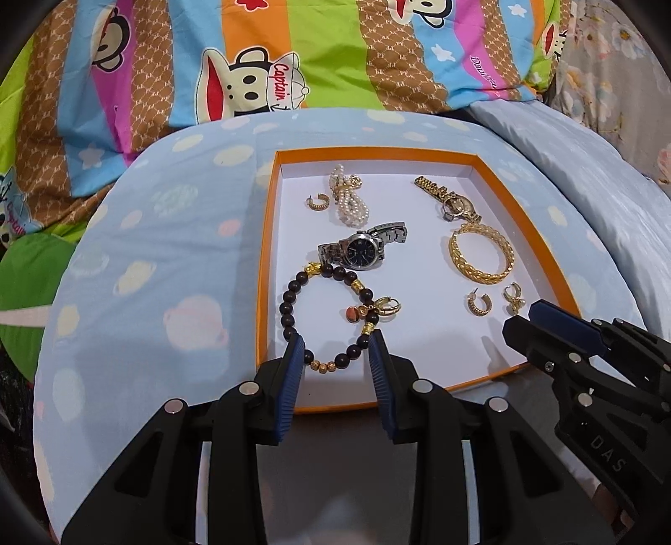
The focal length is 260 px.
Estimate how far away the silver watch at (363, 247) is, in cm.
17.1
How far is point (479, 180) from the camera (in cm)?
22.7
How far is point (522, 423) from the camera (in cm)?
5.2
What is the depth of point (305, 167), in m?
0.23
